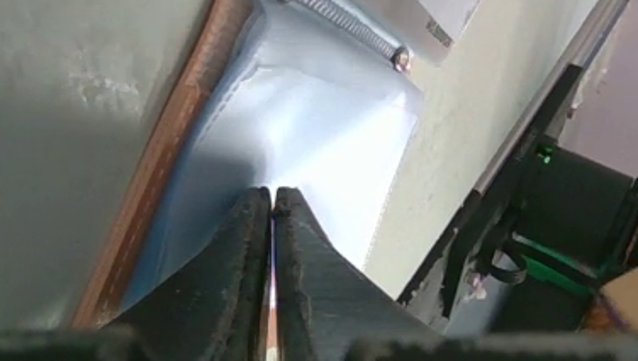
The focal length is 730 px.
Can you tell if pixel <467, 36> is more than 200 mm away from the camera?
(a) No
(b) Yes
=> (b) Yes
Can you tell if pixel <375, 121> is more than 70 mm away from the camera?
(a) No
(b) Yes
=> (b) Yes
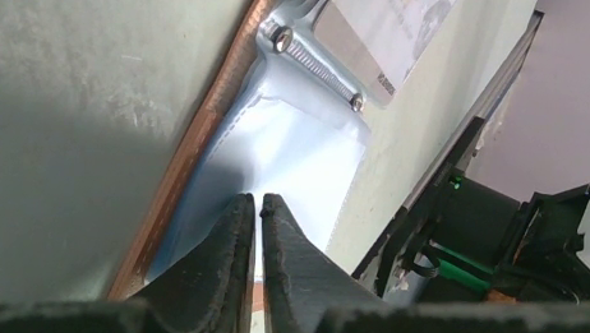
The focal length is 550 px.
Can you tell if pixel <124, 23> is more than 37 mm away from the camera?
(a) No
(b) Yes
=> (b) Yes
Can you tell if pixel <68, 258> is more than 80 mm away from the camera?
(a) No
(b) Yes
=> (b) Yes
